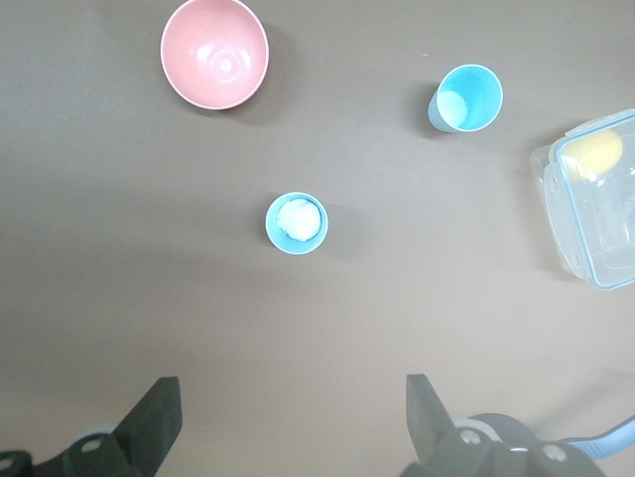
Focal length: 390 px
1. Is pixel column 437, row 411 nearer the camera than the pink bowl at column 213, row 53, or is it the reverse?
pixel column 437, row 411
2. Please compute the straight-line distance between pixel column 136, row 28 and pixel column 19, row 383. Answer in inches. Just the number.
22.4
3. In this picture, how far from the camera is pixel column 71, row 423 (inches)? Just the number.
24.1
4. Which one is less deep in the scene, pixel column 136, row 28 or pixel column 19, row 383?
pixel column 136, row 28
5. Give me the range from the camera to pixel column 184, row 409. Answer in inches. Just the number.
23.8
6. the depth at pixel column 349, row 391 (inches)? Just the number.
23.4
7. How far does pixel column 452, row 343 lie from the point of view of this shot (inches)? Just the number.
22.8
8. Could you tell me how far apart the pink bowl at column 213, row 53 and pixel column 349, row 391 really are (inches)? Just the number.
20.7
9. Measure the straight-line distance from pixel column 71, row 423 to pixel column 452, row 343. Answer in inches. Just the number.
24.3
